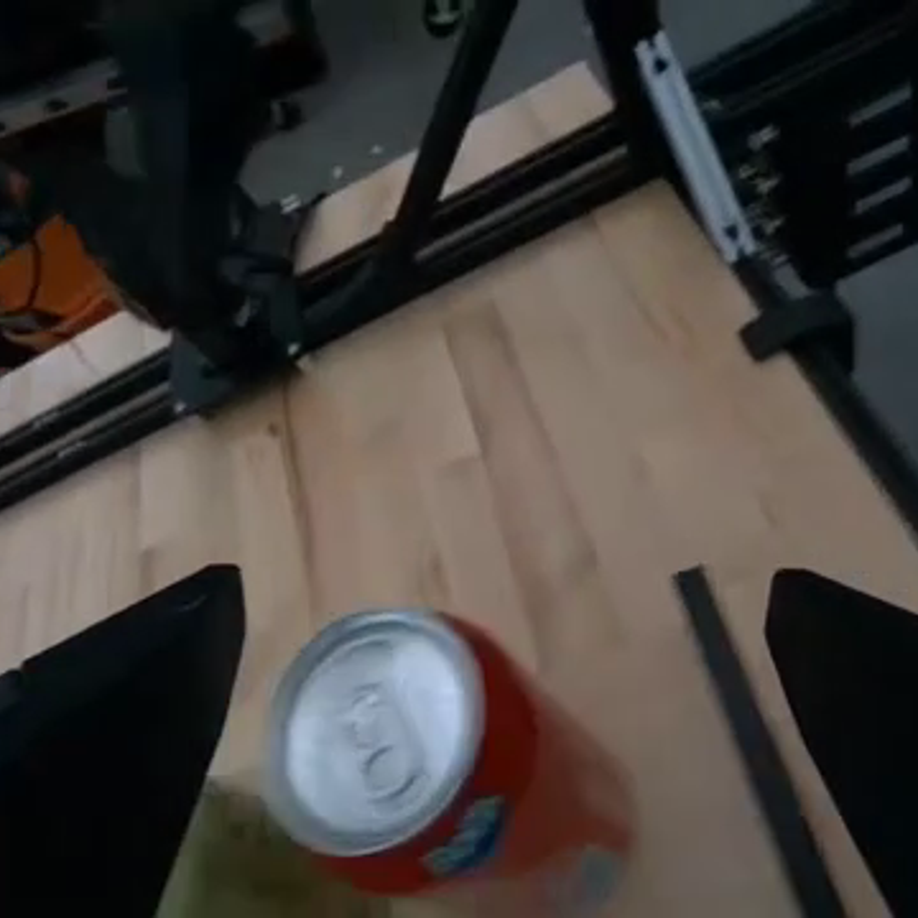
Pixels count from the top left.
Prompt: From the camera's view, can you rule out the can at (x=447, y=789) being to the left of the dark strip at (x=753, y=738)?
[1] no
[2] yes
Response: [1]

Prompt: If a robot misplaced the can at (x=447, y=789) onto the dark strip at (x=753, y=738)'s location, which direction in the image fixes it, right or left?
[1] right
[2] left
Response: [2]

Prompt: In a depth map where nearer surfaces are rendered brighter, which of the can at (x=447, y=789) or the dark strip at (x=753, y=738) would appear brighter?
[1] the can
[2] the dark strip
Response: [1]

